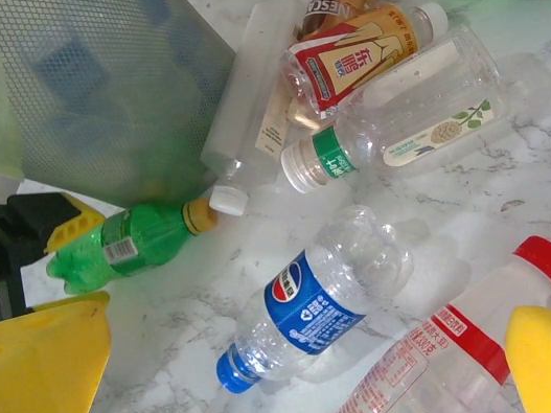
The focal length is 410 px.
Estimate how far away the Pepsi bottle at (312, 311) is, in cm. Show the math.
Actual size: about 5.5 cm
Opposite edges: (279, 272), (336, 339)
Apparent size = sqrt((336 - 279)^2 + (339 - 272)^2) = 88 px
Depth = focal length * actual size / apparent size = 410 * 5.5 / 88 = 25.6 cm
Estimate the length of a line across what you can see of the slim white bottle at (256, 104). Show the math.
Actual size: about 6.1 cm
Opposite edges: (222, 97), (286, 110)
Apparent size = sqrt((286 - 222)^2 + (110 - 97)^2) = 65 px
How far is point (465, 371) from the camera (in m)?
0.202
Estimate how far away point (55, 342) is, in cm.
7.5
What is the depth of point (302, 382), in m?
0.288
